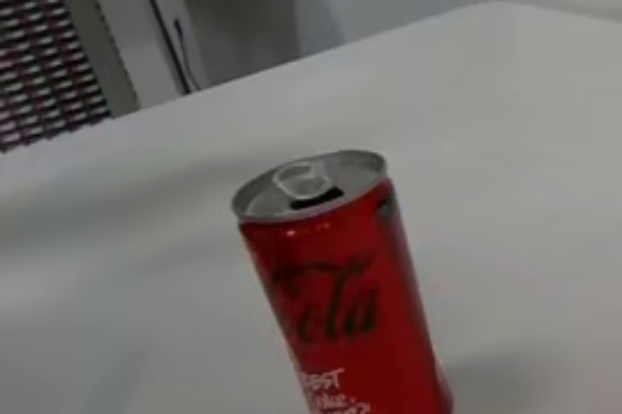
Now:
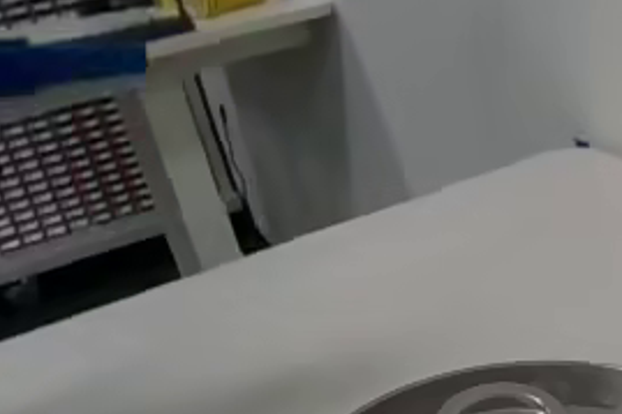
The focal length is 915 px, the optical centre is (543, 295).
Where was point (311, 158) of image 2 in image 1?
[264, 58]
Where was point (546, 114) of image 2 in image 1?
out of view
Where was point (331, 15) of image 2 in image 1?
out of view
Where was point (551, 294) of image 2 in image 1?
[457, 98]
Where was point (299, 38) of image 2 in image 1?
out of view
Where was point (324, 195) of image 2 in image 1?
hidden
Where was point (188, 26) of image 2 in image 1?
out of view
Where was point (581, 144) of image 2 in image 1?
out of view
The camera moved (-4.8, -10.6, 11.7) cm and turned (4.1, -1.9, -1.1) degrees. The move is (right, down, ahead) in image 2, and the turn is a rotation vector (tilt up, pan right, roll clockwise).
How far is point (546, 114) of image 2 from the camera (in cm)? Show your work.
In image 1: out of view, so can't triangulate
Depth ≈ 98.7 cm
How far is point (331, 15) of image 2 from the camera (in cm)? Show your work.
In image 1: out of view, so can't triangulate
Depth ≈ 154.5 cm
